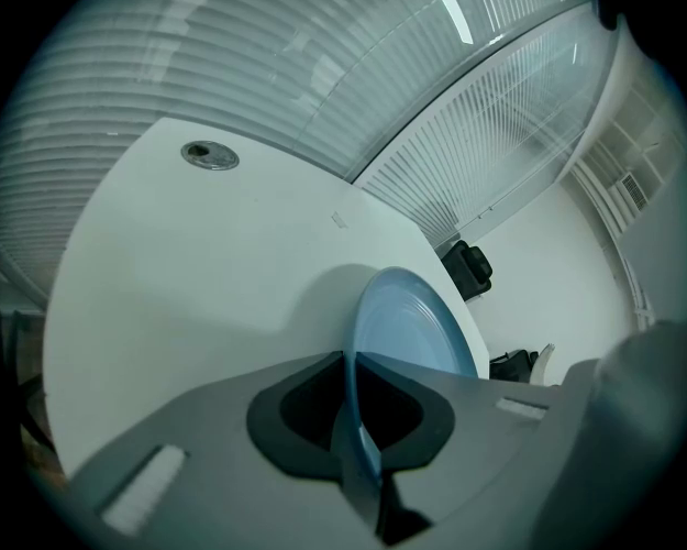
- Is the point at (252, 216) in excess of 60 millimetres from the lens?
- yep
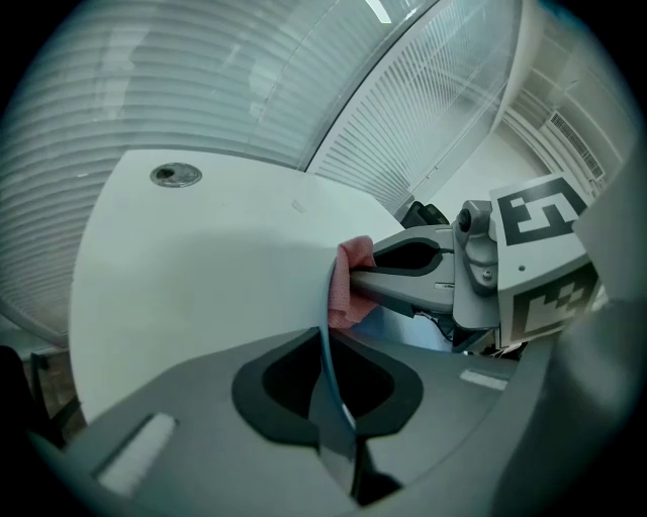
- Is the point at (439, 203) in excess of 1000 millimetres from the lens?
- yep
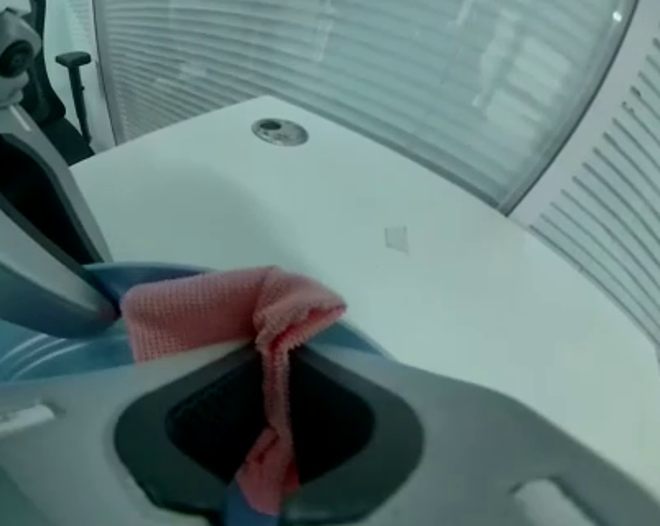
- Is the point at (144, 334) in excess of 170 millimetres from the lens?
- nope
